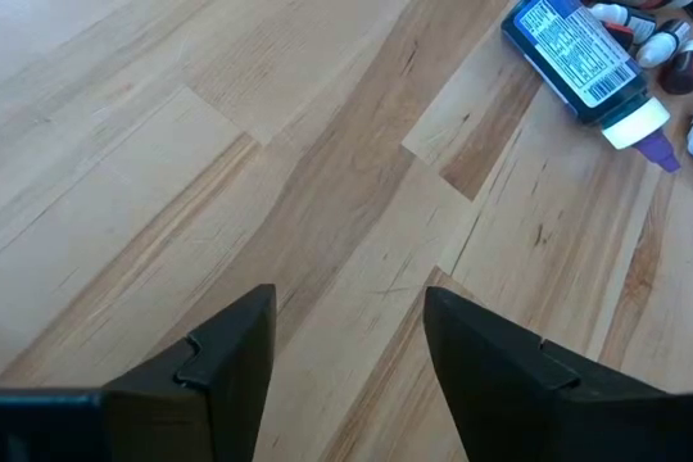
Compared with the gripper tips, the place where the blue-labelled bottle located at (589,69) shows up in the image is higher.
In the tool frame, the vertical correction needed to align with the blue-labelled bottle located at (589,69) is 63 millimetres up.
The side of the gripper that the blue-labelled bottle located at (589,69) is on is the right.
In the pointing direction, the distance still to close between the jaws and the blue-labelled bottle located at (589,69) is 134 millimetres.
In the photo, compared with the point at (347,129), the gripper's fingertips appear lower.
